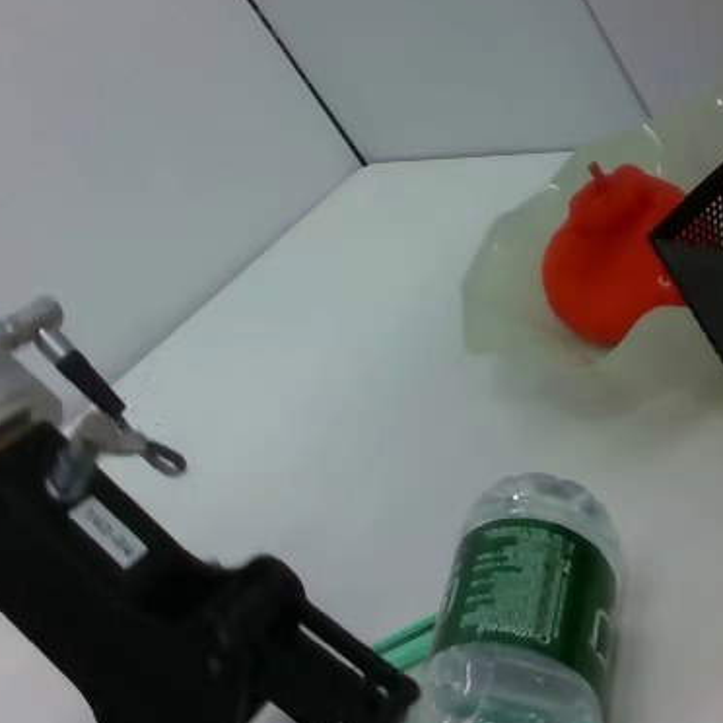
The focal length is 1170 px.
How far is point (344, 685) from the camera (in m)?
0.36
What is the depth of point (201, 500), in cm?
71.4
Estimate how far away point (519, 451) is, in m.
0.56
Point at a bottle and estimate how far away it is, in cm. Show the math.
Position in the image: (517, 667)
Edge pixels: (444, 599), (614, 621)
Size in pixels = √((614 - 444)² + (621 - 599)²) = 171 px
Actual size ≈ 5.8 cm
Distance = focal length · actual size / size in pixels = 1170 · 5.8 / 171 = 39.7 cm
